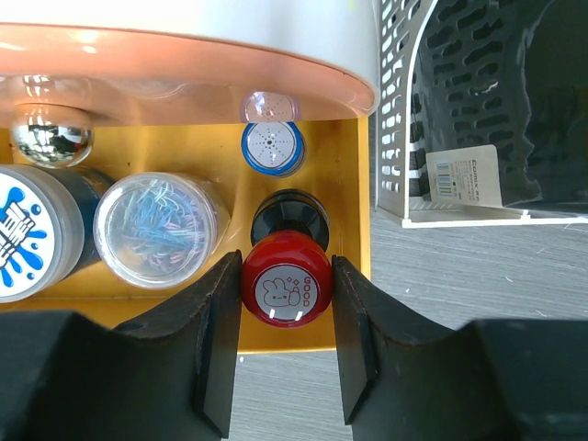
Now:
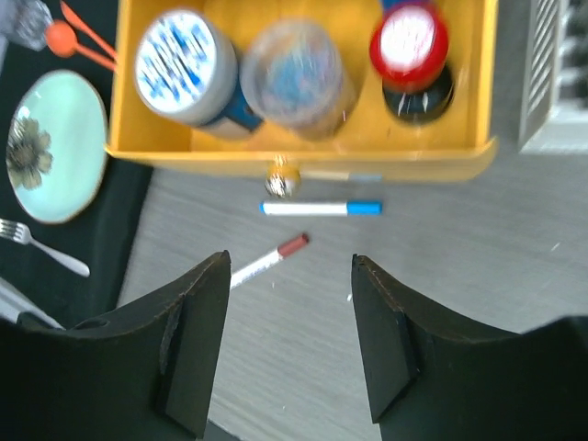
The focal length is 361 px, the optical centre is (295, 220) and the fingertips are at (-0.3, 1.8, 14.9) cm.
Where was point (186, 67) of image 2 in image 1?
[17, 246]
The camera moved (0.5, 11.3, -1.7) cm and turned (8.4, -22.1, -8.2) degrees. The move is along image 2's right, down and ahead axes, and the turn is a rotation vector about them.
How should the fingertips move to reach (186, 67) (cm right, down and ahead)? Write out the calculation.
In image 1: (17, 246)
Lens distortion: small
Corrected for the turn = (17, 246) rotated by (-8.4, 22.1, 8.2) degrees = (189, 266)
Parallax in y = 266 - 67 = 199 px
Pixels from centre = 266 - 220 = 46 px
Depth = (focal length × move down - pixels from centre × move ahead) / parallax = (361 × 11.3 - 46 × (-1.7)) / 199 = (4079.3 - (-78.2)) / 199 = 4157.5 / 199 = 20.9 cm
Right of the camera = (x - centre x) × depth / focal length = (186 - 295) × 20.9 / 361 = -6.3 cm
Down from the camera = (y - centre y) × depth / focal length = (67 - 220) × 20.9 / 361 = -8.9 cm
Offset = (right, down, depth) - fingertips = (-6.3, -8.9, 20.9) - (-0.3, 1.8, 14.9) = (-6.0, -10.7, 6.0) cm
Between the fingers? no
